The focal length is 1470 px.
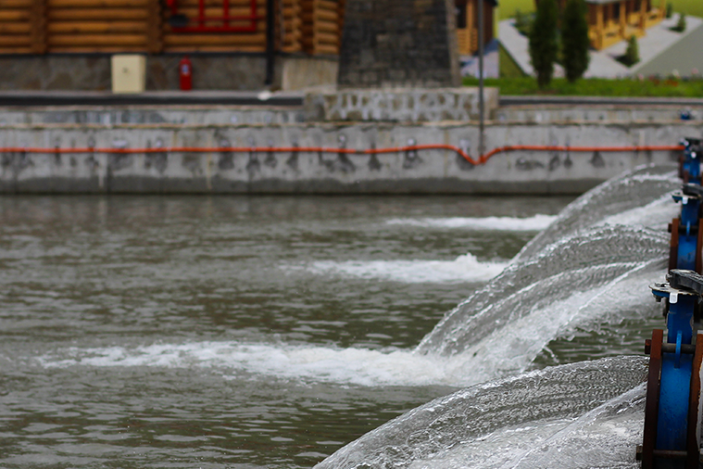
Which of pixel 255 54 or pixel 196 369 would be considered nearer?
pixel 196 369

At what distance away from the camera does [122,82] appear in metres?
33.6

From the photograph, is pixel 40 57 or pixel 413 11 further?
pixel 40 57

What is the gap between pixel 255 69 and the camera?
3370cm

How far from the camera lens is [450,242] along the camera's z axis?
1649cm

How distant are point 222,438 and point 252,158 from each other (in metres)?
15.3

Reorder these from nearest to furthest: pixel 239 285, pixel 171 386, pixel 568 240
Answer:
pixel 171 386
pixel 568 240
pixel 239 285

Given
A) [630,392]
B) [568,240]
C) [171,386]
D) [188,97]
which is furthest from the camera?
[188,97]

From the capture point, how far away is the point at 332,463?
6013mm

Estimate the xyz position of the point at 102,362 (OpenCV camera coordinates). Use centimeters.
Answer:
(-163, 84, 967)

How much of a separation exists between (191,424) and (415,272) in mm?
6233

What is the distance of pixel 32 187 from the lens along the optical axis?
23268 millimetres

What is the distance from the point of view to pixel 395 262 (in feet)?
48.4

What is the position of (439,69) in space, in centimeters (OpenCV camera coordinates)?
(148, -277, 2469)

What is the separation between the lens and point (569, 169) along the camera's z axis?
22.2 metres

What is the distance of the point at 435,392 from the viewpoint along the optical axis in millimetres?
8462

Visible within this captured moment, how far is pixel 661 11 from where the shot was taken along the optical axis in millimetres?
42885

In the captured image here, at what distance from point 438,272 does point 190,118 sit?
13.2m

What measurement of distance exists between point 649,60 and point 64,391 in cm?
3624

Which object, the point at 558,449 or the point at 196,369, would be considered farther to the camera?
the point at 196,369

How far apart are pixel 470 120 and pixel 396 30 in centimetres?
209

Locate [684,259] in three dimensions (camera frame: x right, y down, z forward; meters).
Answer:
(1.77, 0.13, 7.79)

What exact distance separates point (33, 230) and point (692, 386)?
47.5ft
